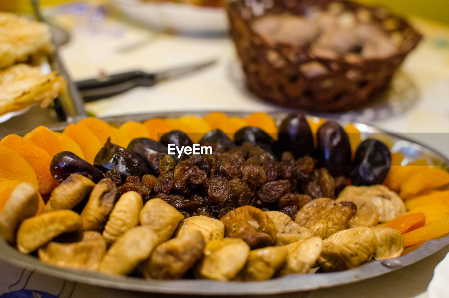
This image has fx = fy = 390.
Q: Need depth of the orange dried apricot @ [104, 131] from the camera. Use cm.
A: About 27.5 centimeters.
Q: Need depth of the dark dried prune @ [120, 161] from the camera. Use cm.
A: About 24.3 centimeters.
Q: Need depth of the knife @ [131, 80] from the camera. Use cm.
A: About 47.2 centimeters.
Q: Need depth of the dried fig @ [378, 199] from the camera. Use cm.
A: About 26.5 centimeters.
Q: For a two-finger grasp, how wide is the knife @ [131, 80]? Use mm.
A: About 18 millimeters.
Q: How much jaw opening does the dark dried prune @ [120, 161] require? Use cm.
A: Just about 2.0 centimeters.
